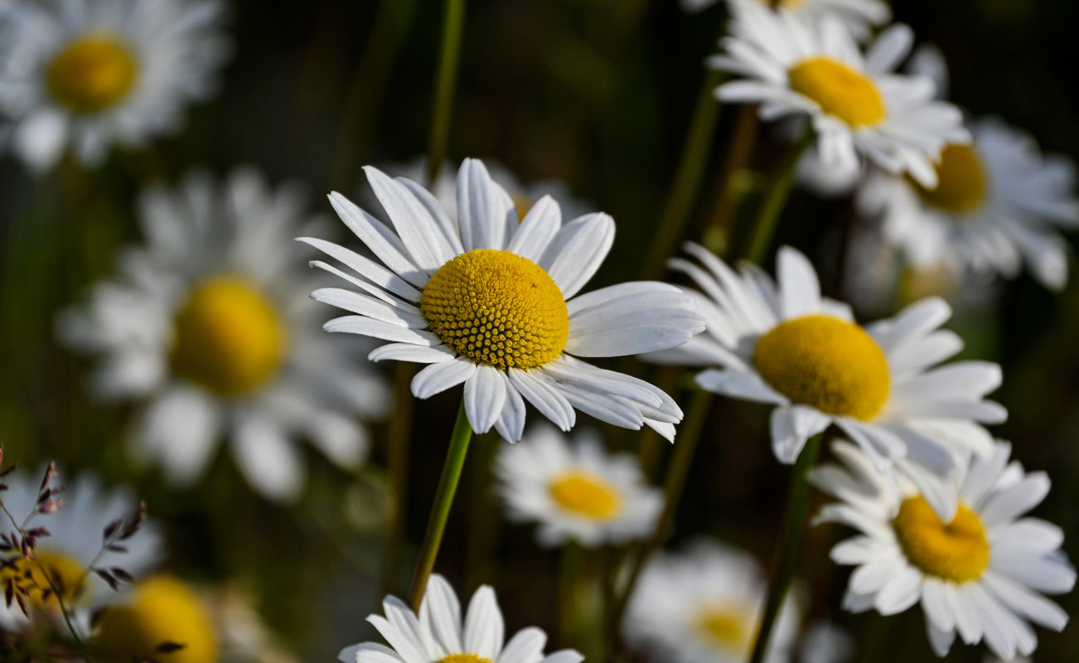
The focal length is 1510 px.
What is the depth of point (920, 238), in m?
0.27
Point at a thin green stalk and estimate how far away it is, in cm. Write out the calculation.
Pixel: (669, 501)
Edge pixels: (611, 639), (708, 393)
Span in pixels = sqrt((708 - 611)^2 + (639 - 393)^2) = 264 px
True span ≈ 3.9 cm
Depth = focal length * true span / span in pixels = 1510 * 3.9 / 264 = 22.3 cm
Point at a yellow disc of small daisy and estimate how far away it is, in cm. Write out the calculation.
Pixel: (496, 309)
Edge pixels: (426, 285), (568, 334)
Span in pixels = sqrt((568 - 426)^2 + (334 - 285)^2) = 150 px
True span ≈ 1.6 cm
Depth = focal length * true span / span in pixels = 1510 * 1.6 / 150 = 16.1 cm
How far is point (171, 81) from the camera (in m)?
0.30
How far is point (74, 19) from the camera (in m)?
0.32
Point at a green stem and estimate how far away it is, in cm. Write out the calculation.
Pixel: (440, 506)
Edge pixels: (413, 608), (462, 399)
Span in pixels = sqrt((462 - 413)^2 + (608 - 399)^2) = 215 px
True span ≈ 2.3 cm
Depth = focal length * true span / span in pixels = 1510 * 2.3 / 215 = 16.2 cm
